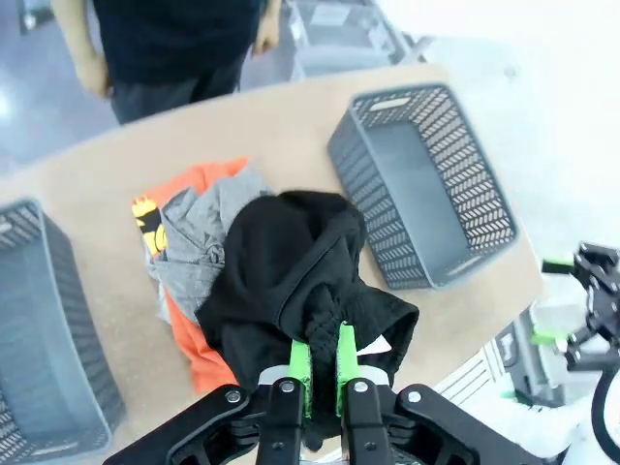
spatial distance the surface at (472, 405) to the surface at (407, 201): 53.1 cm.
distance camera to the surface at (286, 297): 14.4 cm.
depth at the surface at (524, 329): 171.9 cm.
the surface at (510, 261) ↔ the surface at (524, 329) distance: 143.0 cm.
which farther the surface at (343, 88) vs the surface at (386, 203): The surface at (343, 88).
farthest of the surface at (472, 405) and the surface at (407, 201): The surface at (472, 405).
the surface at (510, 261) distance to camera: 66.3 cm.
